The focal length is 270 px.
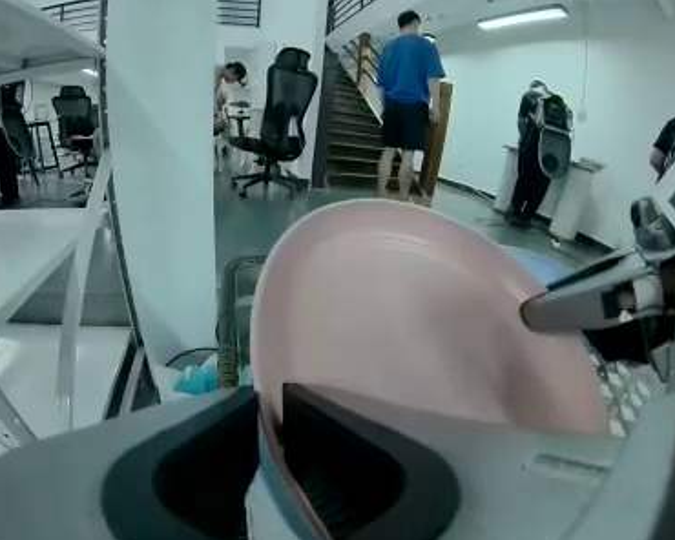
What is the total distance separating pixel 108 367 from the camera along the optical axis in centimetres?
60.6

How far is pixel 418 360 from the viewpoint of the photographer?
158 mm

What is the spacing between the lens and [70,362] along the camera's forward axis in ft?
1.029

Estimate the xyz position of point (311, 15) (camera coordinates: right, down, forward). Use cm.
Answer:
(-10.4, -229.1, 192.2)

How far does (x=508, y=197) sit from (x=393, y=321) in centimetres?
346.5

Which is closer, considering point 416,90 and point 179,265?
point 179,265

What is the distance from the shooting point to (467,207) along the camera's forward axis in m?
2.970

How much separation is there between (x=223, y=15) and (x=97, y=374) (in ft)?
23.068

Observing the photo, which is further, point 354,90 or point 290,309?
point 354,90

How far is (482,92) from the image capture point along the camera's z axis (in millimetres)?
3467

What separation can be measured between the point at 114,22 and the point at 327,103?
2306 millimetres

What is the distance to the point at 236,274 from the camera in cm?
31.9

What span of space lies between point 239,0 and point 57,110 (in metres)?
4.821

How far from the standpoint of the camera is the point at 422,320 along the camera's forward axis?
16.7 centimetres

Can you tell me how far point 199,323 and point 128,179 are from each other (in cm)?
42.9

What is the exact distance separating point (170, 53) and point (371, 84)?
4.557 m

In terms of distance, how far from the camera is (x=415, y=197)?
9.608 feet

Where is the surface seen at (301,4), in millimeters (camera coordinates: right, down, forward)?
(-191, -2622, 2038)

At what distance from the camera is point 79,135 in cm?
197.7

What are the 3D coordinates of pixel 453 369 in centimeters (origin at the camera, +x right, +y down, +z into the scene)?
(7.1, 5.9, 16.3)

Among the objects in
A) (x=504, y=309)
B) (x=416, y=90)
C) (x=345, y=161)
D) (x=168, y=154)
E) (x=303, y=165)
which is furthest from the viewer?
(x=345, y=161)

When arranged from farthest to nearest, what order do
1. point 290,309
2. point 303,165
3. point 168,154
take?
point 303,165
point 168,154
point 290,309

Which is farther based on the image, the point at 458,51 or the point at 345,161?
the point at 458,51
